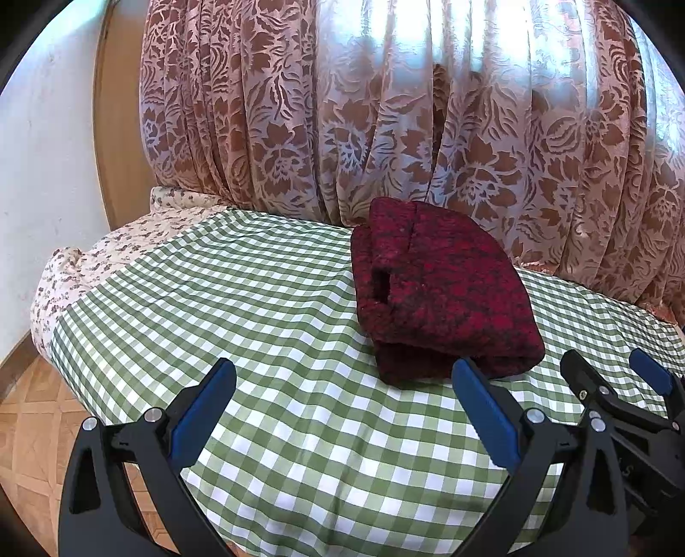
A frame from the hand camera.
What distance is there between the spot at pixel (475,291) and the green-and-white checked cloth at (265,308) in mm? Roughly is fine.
266
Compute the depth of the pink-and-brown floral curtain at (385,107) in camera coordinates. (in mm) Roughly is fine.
390
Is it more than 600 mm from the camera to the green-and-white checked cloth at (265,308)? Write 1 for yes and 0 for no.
0
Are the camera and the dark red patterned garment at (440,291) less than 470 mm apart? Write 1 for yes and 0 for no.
1
